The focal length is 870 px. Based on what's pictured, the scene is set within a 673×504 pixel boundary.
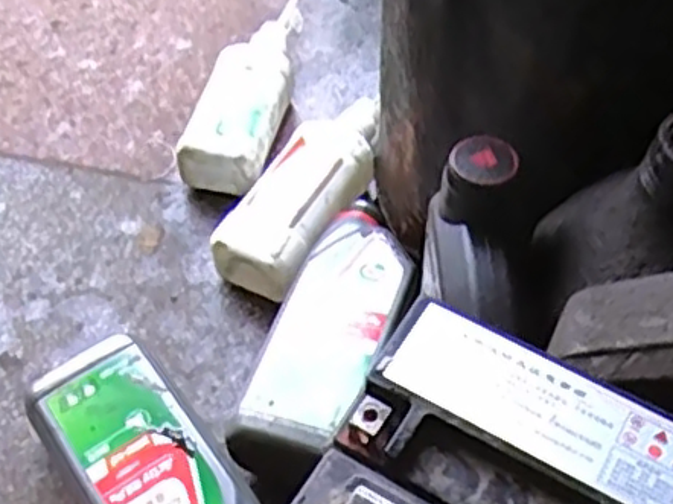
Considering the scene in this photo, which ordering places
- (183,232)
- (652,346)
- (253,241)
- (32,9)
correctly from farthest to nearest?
(32,9), (183,232), (253,241), (652,346)

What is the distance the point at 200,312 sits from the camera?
2.292ft

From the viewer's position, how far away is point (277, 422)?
56.2cm

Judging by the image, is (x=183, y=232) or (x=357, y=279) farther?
(x=183, y=232)

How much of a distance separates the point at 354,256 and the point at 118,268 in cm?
21.4

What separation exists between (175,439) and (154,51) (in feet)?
1.639

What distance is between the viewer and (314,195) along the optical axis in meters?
0.708

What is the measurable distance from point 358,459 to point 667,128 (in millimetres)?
223

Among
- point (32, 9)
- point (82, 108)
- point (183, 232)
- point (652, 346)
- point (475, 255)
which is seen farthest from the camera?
point (32, 9)

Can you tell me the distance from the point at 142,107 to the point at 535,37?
47.4 centimetres

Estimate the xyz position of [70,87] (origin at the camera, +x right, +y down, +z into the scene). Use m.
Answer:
(-0.269, -0.166, 0.888)

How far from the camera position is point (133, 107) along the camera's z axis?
85.7 centimetres

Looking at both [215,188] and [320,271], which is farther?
[215,188]

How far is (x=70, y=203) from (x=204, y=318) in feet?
0.622

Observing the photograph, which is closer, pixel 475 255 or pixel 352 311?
pixel 475 255

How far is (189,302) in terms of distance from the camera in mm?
706

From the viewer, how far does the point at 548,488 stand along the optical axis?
0.356 metres

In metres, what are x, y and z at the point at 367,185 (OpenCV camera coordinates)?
(0.027, -0.058, 0.757)

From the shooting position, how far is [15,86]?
89.6 cm

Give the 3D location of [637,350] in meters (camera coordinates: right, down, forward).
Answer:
(0.133, 0.044, 0.385)

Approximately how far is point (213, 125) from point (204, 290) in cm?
14.6

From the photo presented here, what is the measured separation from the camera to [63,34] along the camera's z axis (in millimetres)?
956

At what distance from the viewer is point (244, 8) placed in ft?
3.165
